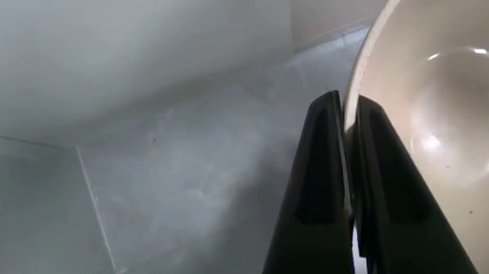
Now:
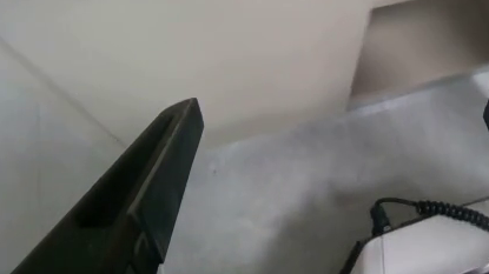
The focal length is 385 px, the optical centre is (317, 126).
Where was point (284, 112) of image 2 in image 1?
[214, 71]
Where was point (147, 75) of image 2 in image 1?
out of view
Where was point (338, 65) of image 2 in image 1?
[263, 13]
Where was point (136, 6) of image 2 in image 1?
out of view
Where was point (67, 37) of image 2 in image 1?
out of view
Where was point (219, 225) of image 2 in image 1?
[166, 199]
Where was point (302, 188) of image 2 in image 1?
[256, 149]
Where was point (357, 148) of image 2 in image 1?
[317, 96]
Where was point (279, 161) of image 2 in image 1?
[227, 120]
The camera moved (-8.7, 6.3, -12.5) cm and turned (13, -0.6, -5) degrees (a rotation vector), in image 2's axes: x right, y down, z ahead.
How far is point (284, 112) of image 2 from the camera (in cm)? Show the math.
Same point in image 1: (214, 71)
Lens distortion: small
Corrected for the turn = (214, 71) rotated by (-13, 0.6, 5) degrees = (221, 150)
Shift in x = 221 − 284 = -63 px
Pixels from centre = 221 − 317 = -96 px
Depth = (focal length × move right − pixels from centre × move ahead) / shift = (385 × (-8.7) − (-96) × (-12.5)) / (-63) = (-3349.5 − 1200) / (-63) = -4549.5 / (-63) = 72.2 cm
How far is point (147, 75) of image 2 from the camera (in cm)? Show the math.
Same point in image 1: out of view, so can't triangulate
Estimated depth ≈ 48.3 cm
